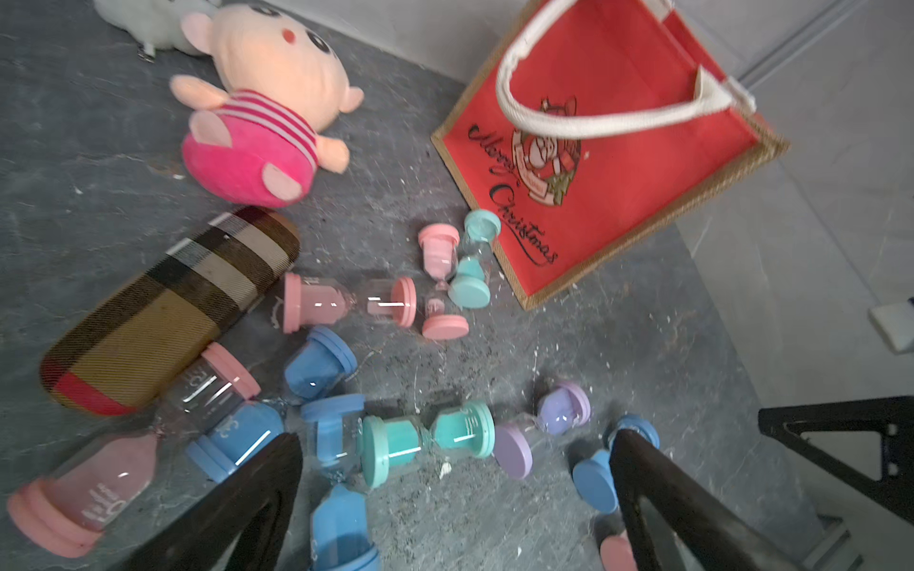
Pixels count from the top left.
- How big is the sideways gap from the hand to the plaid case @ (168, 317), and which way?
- left: 0.180 metres
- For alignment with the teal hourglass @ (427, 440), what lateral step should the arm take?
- left: 0.024 metres
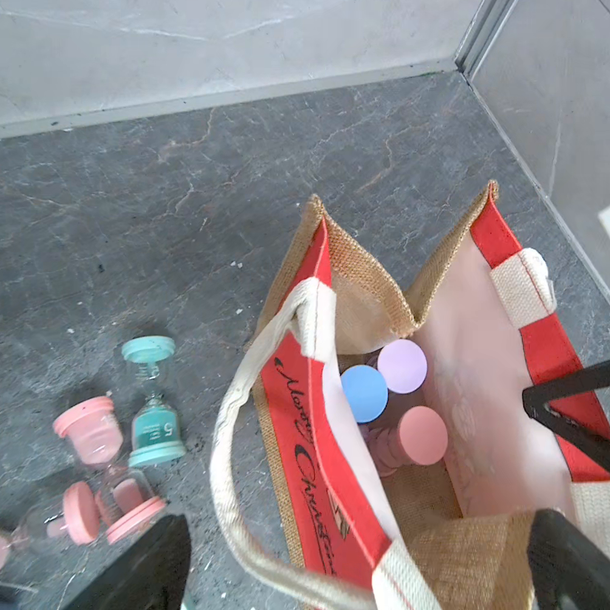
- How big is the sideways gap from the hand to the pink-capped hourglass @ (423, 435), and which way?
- right: 0.051 metres
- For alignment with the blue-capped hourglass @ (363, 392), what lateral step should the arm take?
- right: 0.003 metres
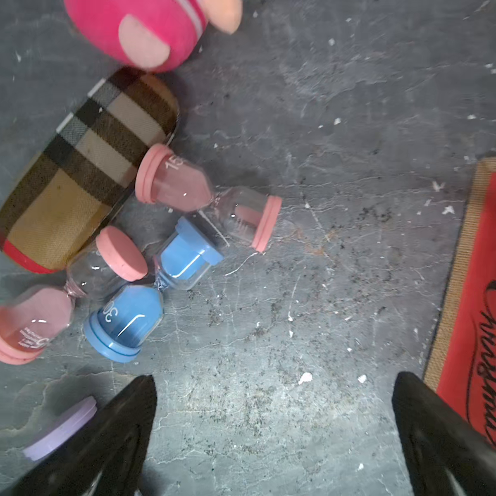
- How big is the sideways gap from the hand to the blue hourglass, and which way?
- left: 0.103 metres
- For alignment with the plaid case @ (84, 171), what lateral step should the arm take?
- left: 0.133 metres
